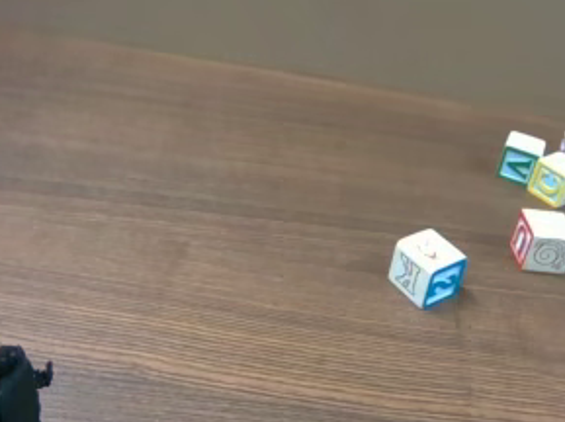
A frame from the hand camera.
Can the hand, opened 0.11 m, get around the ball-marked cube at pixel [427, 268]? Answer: yes
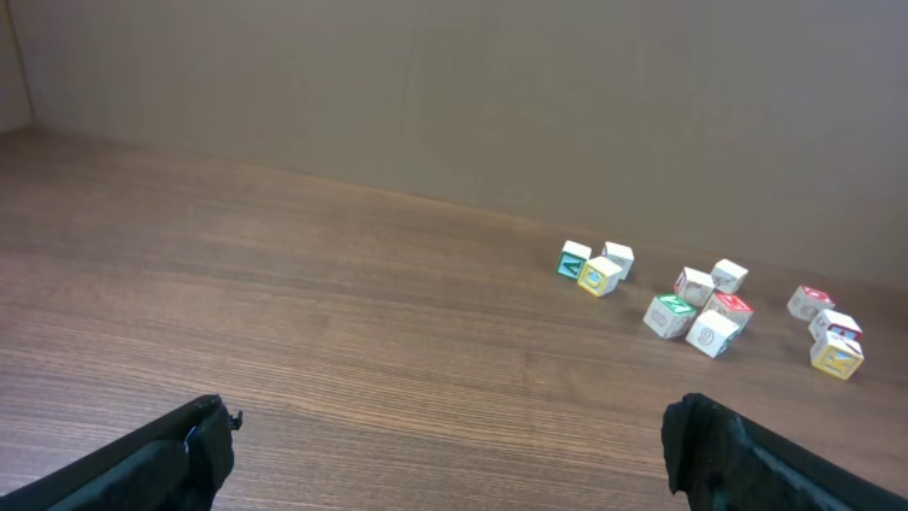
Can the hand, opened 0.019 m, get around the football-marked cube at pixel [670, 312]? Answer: no
